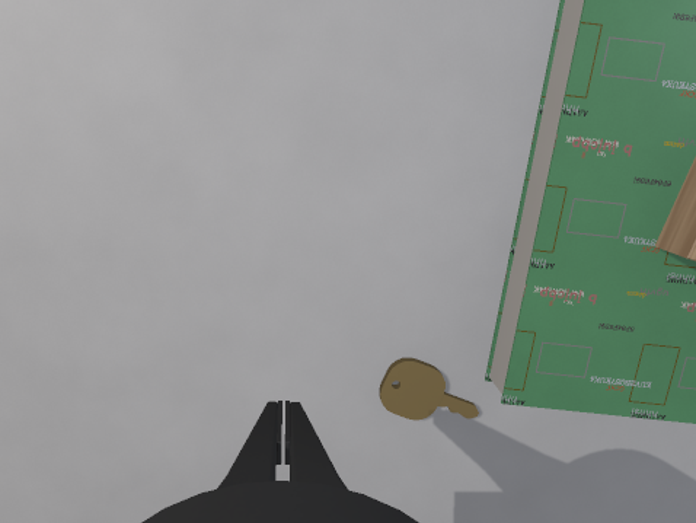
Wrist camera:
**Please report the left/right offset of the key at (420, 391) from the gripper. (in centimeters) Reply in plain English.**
Best guess: 6.2 cm to the right.

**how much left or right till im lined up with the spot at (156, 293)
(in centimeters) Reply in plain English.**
Roughly 5.8 cm to the left for the spot at (156, 293).

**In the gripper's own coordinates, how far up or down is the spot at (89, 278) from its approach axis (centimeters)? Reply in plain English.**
Estimate: 1.7 cm up.

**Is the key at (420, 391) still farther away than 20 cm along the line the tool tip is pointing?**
no

